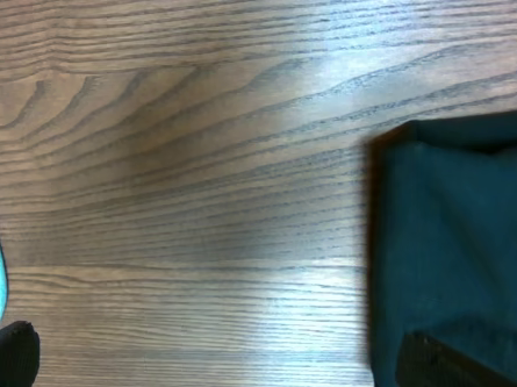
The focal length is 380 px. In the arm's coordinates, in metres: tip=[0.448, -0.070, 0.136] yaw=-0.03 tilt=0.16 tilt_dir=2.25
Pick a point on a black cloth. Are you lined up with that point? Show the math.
Black cloth: pixel (480, 272)
Where the gripper would land: (243, 189)
Gap right in the picture ≈ 0.143 m
Gap up in the picture ≈ -0.043 m
Picture right, in the arm's axes = (cos(yaw), sin(yaw)) = (cos(-0.03), sin(-0.03)) = (1.000, -0.030)
Picture up, in the arm's axes = (-sin(yaw), cos(yaw)) = (0.030, 1.000)
Move = gap right * picture right + gap up * picture up = 0.143 * (1.000, -0.030) + (-0.043) * (0.030, 1.000) = (0.142, -0.047) m
Target = tip + move = (0.448, -0.070) + (0.142, -0.047) = (0.590, -0.117) m
Distance to move = sqrt(0.142^2 + (-0.047)^2) = 0.150 m
Lined up (within 0.02 m)? 0.150 >= 0.02, so no
